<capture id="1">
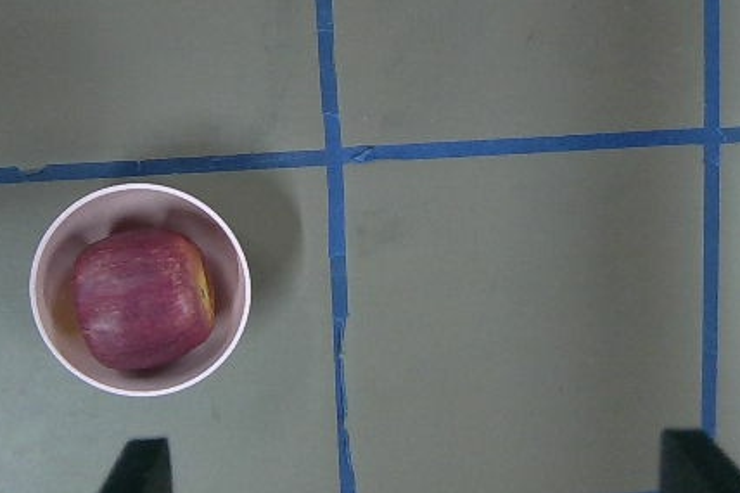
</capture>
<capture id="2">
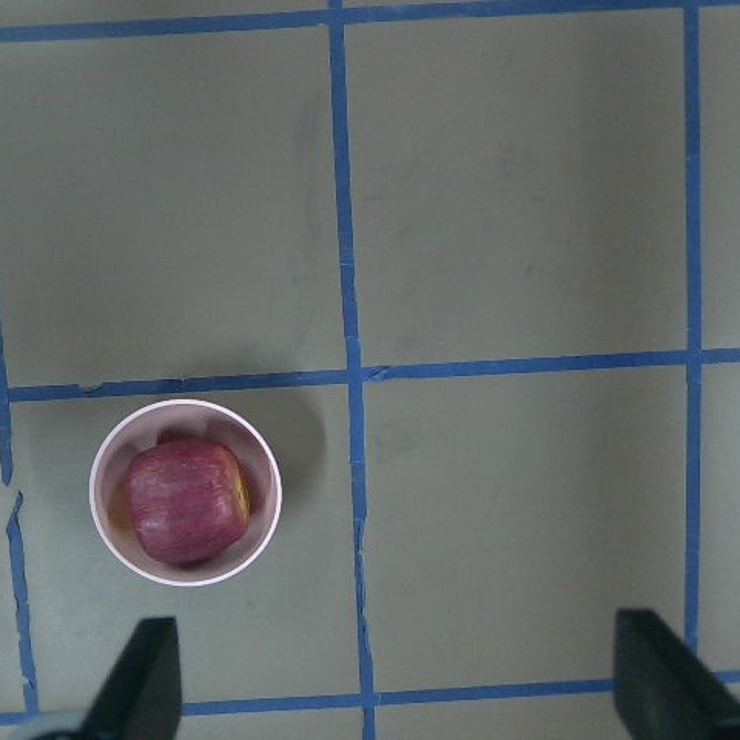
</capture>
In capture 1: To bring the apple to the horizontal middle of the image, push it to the right.
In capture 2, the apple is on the left.
